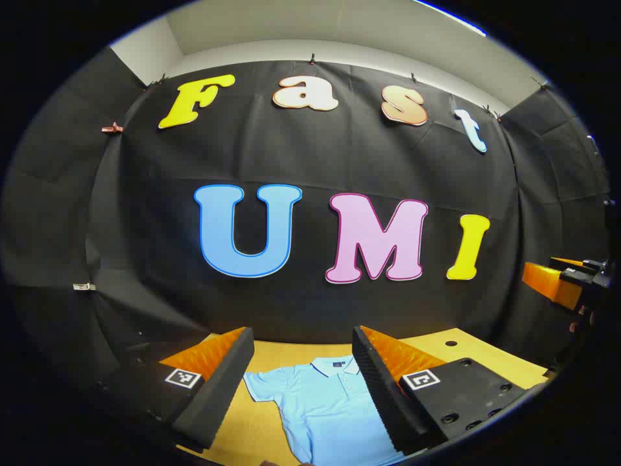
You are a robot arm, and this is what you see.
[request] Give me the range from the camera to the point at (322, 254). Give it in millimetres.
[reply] 627mm
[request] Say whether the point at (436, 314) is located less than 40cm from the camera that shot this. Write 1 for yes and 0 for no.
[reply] 0
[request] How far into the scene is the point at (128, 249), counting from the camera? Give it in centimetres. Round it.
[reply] 55cm
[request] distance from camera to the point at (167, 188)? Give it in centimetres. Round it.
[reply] 58cm
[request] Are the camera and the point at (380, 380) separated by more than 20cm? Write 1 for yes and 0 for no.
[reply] 0
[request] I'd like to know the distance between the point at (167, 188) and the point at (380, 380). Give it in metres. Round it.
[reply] 0.78m
